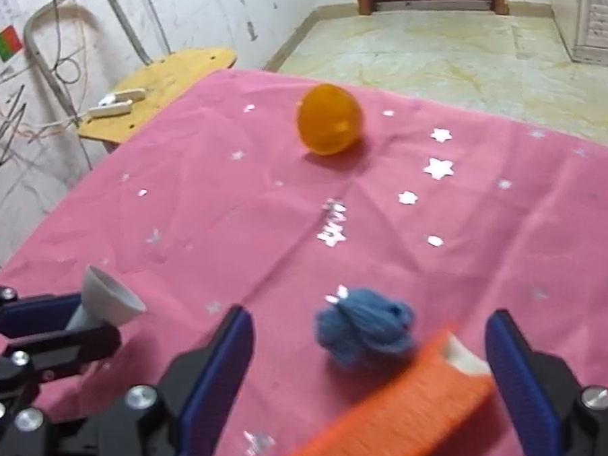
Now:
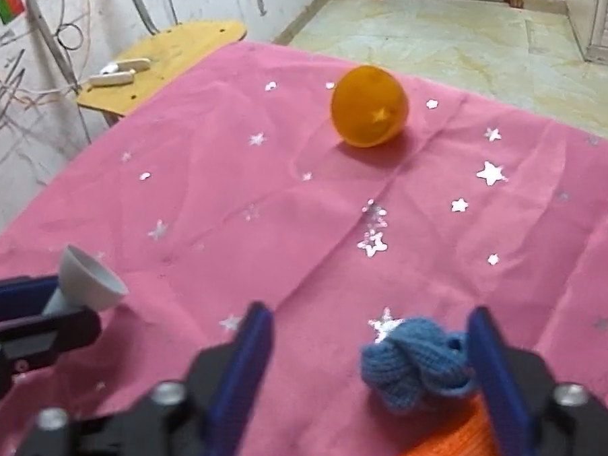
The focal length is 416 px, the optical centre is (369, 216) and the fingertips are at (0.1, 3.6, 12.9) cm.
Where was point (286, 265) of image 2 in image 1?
[259, 257]
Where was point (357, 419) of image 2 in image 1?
[315, 377]
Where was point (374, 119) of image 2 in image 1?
[336, 130]
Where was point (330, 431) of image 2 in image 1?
[293, 389]
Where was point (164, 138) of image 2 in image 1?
[157, 160]
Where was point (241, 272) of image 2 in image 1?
[222, 265]
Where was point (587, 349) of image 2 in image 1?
[522, 315]
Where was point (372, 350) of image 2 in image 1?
[321, 314]
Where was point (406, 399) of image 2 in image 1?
[350, 355]
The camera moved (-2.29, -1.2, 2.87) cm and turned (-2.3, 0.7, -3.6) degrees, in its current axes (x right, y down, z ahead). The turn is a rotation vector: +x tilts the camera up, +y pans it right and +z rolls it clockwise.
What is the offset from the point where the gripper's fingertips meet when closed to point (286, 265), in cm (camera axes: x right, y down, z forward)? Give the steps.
Same point in image 1: (259, 257)
Lens distortion: too large to triangulate
Estimated depth ≈ 17.3 cm
Right of the camera = (x - centre x) * depth / focal length = (286 - 369) * 17.3 / 416 = -3.5 cm
Down from the camera = (y - centre y) * depth / focal length = (265 - 216) * 17.3 / 416 = 2.0 cm
From the fingertips = (right, down, depth) - fingertips = (-3.5, 2.0, 17.3) - (0.1, 3.6, 12.9) = (-3.6, -1.6, 4.4) cm
Between the fingers? no
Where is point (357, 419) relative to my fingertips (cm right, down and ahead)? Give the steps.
Same point in image 1: (315, 377)
Lens distortion: too large to triangulate
Estimated depth ≈ 12.9 cm
Right of the camera ≈ -0.4 cm
Down from the camera ≈ 6.9 cm
From the fingertips = (right, down, depth) - fingertips = (-0.4, 6.9, 12.9) - (0.1, 3.6, 12.9) = (-0.5, 3.3, 0.0) cm
Between the fingers? no
